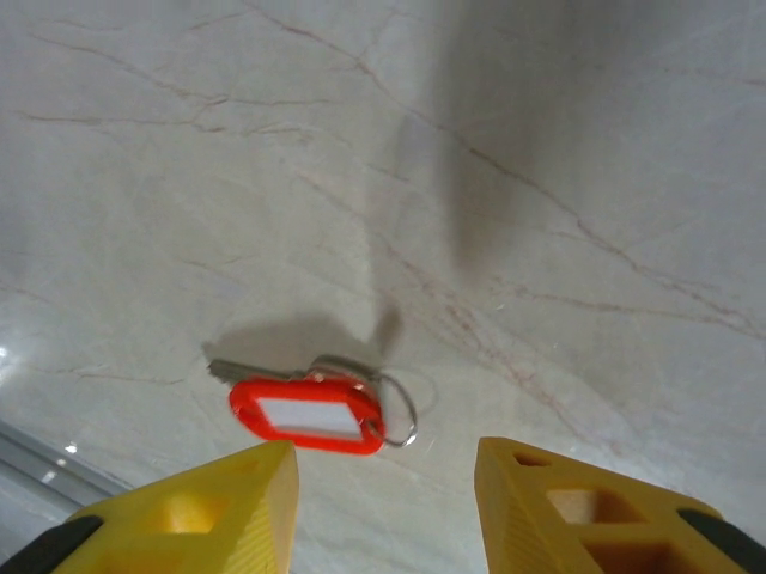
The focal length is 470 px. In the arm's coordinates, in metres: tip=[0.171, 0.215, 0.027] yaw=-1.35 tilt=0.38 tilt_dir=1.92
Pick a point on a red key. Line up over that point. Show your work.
Red key: pixel (309, 416)
Where the gripper would land: (415, 401)
Offset right in the image ~ -0.027 m
Offset up in the image ~ -0.010 m
Image right, in the arm's axes = (cos(yaw), sin(yaw)) = (cos(-1.35), sin(-1.35)) = (0.219, -0.976)
Image up, in the arm's axes = (-sin(yaw), cos(yaw)) = (0.976, 0.219)
Move = offset right * image right + offset up * image up = -0.027 * (0.219, -0.976) + (-0.010) * (0.976, 0.219) = (-0.016, 0.024) m
Goal = tip + move = (0.171, 0.215) + (-0.016, 0.024) = (0.155, 0.239) m
Length of the move = sqrt((-0.016)**2 + 0.024**2) = 0.029 m
Lined up before moving (within 0.02 m)? 0.029 >= 0.02, so no
